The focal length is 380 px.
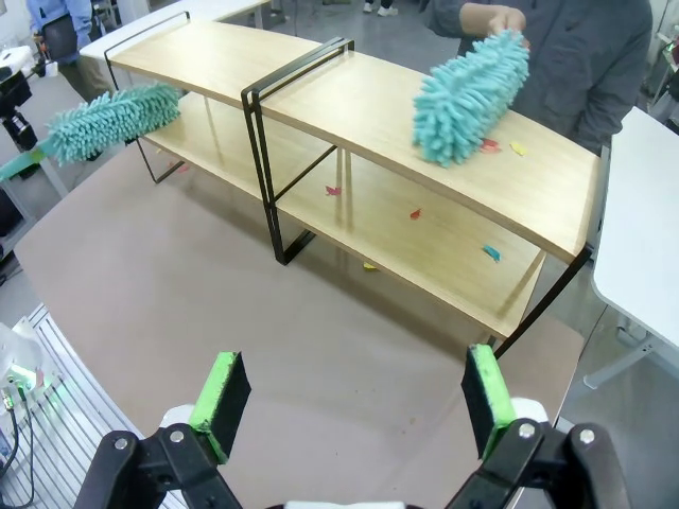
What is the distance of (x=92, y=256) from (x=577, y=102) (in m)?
1.054

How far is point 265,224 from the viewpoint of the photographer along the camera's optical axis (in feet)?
2.512

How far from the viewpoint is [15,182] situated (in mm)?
2134

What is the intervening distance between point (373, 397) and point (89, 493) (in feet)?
1.772

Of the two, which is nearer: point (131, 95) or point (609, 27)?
point (609, 27)

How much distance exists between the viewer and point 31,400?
0.638 meters

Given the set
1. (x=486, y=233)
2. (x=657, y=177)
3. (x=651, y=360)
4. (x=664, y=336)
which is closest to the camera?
(x=486, y=233)

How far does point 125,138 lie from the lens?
2.206ft

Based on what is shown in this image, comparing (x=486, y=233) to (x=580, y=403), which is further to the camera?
(x=580, y=403)

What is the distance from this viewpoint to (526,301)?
482 mm

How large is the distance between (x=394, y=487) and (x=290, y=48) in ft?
2.236

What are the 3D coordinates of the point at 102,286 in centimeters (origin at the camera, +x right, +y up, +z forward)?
(-48.4, -5.3, 67.5)

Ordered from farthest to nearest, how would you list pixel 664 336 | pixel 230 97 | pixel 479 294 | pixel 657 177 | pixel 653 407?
pixel 653 407 → pixel 657 177 → pixel 664 336 → pixel 479 294 → pixel 230 97

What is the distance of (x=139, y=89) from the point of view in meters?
0.671

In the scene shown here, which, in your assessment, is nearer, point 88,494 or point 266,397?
point 88,494

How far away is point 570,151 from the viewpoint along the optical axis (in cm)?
40.9

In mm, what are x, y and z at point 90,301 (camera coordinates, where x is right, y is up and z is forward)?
(-502, -83, 655)

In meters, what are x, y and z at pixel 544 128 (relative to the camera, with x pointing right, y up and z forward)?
(0.269, 0.173, 0.433)

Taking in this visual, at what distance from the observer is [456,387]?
57.7 cm

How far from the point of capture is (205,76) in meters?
0.484

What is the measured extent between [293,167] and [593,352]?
4.794ft

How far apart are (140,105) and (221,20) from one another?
4.222 feet

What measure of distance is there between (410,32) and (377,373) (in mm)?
3577
